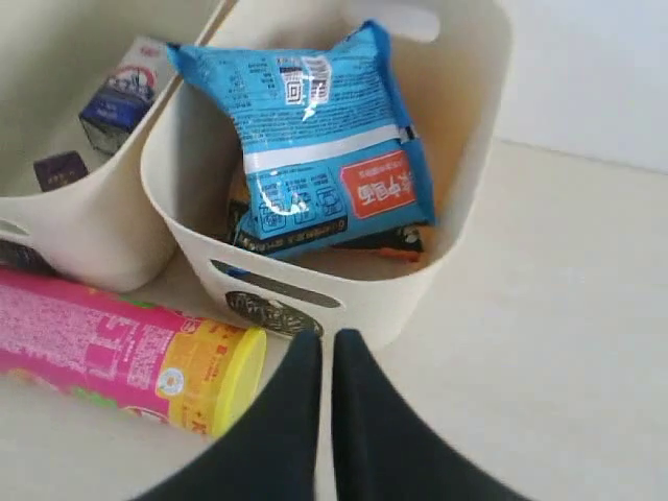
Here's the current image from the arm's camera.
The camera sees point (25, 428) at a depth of 0.341 m.
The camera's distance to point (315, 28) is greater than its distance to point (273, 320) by 0.057 m.
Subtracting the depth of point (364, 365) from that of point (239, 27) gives 0.234 m.
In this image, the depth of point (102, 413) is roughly 0.346 m.
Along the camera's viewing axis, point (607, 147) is 0.450 m out.
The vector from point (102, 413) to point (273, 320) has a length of 0.131 m.
